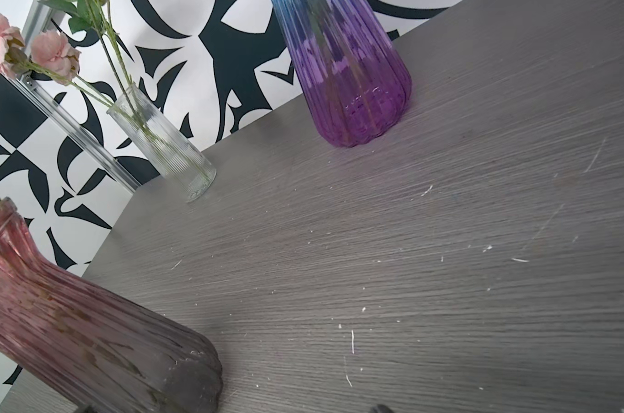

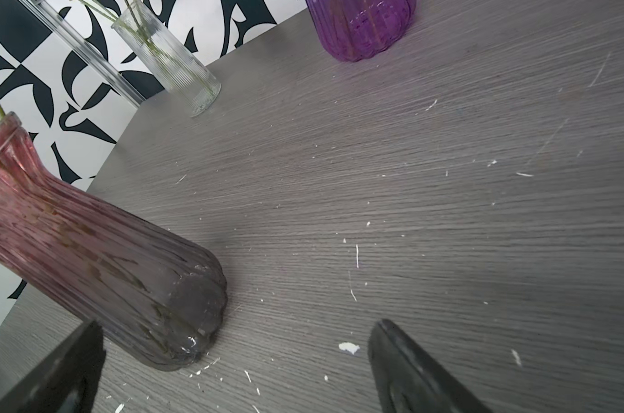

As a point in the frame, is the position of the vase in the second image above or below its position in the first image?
Above
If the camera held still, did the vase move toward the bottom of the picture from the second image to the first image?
Yes
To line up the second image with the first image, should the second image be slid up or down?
Down
